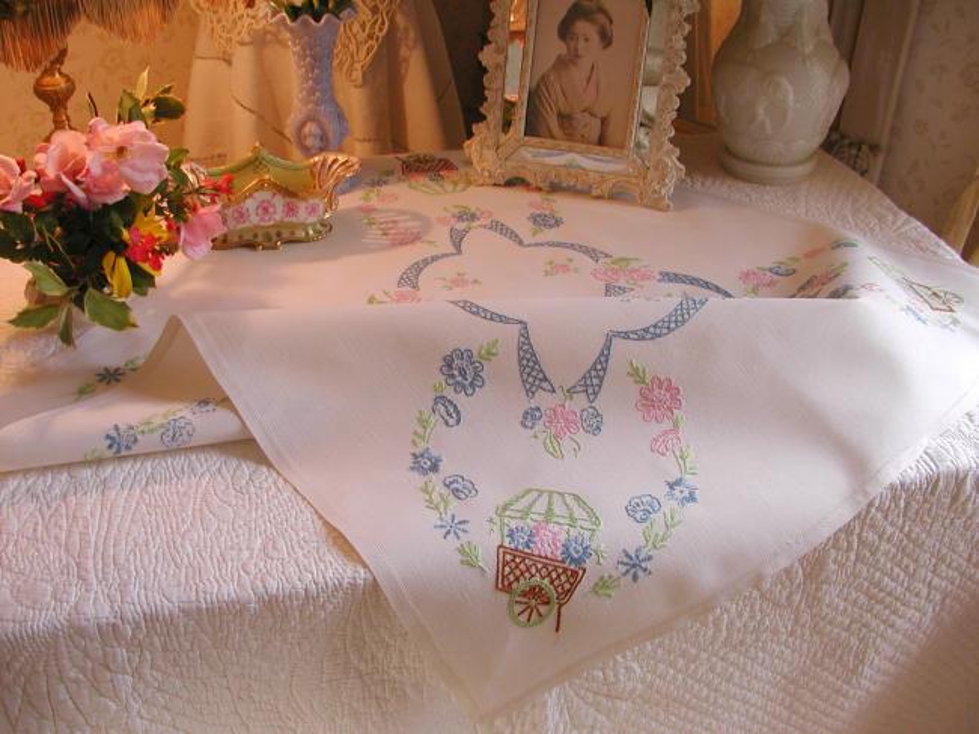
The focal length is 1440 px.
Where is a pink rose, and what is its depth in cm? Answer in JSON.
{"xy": [130, 152], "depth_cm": 134.2}
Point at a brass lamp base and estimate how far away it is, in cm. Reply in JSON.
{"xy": [56, 91], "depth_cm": 161.1}
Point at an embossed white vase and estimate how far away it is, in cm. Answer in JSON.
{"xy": [315, 83], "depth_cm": 170.8}
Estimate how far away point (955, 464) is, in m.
1.348
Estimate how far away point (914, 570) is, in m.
1.384
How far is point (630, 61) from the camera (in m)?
1.677
